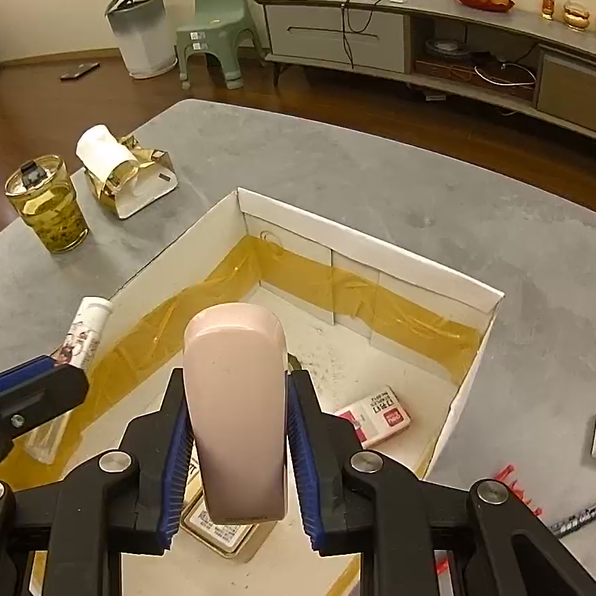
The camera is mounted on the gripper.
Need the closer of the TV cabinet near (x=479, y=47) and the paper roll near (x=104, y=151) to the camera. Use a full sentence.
Checking the TV cabinet near (x=479, y=47) against the paper roll near (x=104, y=151), the one with less depth is the paper roll.
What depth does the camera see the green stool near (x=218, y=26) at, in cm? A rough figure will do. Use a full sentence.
Relative to the camera, the green stool near (x=218, y=26) sits at a depth of 171 centimeters.
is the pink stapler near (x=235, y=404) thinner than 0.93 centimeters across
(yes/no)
No
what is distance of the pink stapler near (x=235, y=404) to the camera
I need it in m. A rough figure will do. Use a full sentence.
In this image, the depth of the pink stapler near (x=235, y=404) is roughly 0.09 meters.
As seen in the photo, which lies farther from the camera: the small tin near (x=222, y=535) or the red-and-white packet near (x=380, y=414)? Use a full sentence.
Measured from the camera, the farther of the small tin near (x=222, y=535) and the red-and-white packet near (x=380, y=414) is the red-and-white packet.
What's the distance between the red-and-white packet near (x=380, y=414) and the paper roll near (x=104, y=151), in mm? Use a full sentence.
Between the red-and-white packet near (x=380, y=414) and the paper roll near (x=104, y=151), the distance is 452 millimeters.
